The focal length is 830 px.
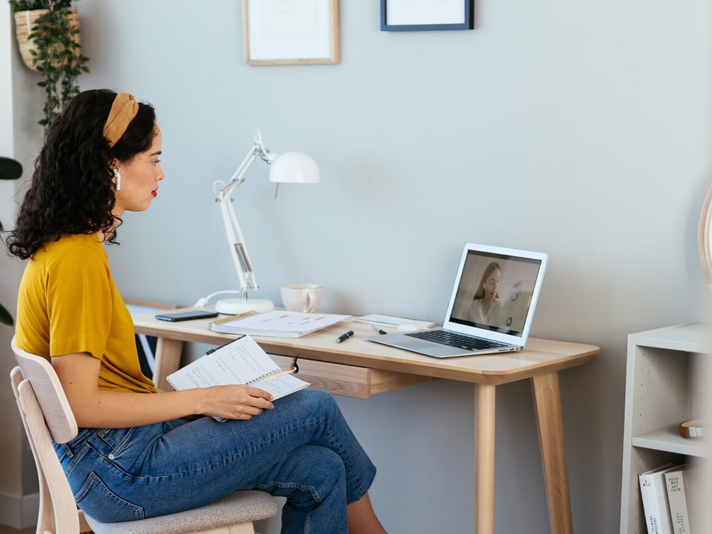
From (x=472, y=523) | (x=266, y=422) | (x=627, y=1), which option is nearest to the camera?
(x=266, y=422)

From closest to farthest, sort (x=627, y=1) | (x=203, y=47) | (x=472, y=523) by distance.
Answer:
(x=627, y=1) < (x=472, y=523) < (x=203, y=47)

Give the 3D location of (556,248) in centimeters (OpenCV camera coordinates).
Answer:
(52, -5, 213)

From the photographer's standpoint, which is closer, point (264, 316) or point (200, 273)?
point (264, 316)

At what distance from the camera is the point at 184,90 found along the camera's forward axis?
2.82m

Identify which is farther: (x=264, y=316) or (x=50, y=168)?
(x=264, y=316)

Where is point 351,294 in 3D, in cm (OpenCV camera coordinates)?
(-1, 8, 253)

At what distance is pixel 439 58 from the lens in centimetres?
229

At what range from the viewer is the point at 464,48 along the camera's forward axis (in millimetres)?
2244

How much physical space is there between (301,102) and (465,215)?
0.66 metres

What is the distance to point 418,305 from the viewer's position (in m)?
2.39

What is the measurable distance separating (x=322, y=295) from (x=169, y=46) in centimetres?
102

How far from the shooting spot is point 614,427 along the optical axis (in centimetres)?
207

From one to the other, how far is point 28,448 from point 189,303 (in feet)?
2.57

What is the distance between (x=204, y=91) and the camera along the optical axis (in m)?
2.77

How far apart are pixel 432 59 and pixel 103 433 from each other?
1342mm

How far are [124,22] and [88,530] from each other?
1.71 metres

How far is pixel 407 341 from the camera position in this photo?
2.00m

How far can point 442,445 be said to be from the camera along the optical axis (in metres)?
2.39

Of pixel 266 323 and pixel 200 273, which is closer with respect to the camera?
pixel 266 323

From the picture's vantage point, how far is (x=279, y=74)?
2602mm

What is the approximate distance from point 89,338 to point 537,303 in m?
1.18

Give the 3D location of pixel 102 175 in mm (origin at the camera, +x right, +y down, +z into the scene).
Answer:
(-501, -182, 1652)
